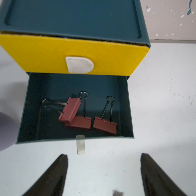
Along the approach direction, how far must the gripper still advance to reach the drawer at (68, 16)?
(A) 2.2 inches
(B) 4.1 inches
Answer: (B)
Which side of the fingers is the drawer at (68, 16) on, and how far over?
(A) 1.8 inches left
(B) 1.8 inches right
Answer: (A)
